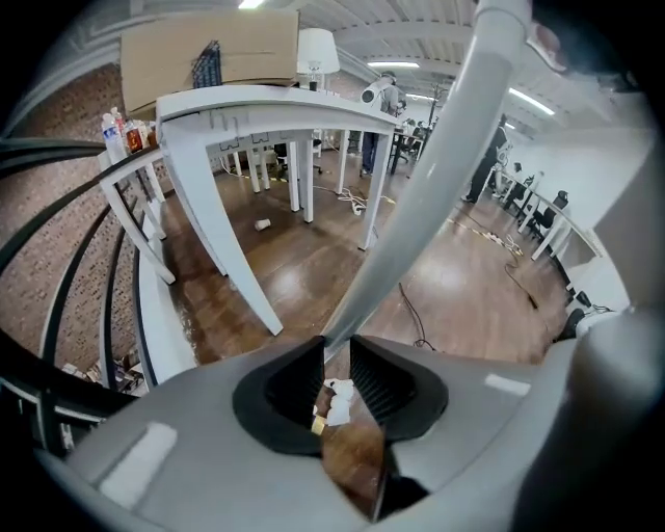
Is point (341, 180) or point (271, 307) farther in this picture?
point (341, 180)

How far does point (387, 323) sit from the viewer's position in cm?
69.9

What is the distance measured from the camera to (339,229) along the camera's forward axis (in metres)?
1.21

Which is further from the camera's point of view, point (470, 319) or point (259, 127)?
point (470, 319)

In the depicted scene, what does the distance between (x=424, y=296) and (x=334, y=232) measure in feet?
2.48

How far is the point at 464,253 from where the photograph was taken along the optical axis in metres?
1.12

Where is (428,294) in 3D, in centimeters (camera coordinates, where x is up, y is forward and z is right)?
(-19.8, 82.3, 55.6)

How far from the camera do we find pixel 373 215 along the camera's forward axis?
33.84 inches

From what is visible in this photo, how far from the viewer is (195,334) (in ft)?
1.89

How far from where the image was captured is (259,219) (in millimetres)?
1247

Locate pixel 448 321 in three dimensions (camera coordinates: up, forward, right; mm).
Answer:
(-329, 704, 621)

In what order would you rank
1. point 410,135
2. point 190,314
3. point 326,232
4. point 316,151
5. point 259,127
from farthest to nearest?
point 316,151, point 410,135, point 326,232, point 190,314, point 259,127

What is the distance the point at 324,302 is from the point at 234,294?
0.49 metres

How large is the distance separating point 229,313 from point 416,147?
6.81 m

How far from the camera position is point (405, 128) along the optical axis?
2133mm

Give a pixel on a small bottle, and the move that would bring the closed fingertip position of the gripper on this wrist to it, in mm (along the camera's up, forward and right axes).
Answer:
[262,222], offset (340, 1002, -544)

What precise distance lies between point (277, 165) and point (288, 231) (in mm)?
1769

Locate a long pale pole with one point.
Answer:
(437, 176)

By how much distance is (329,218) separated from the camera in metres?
1.30
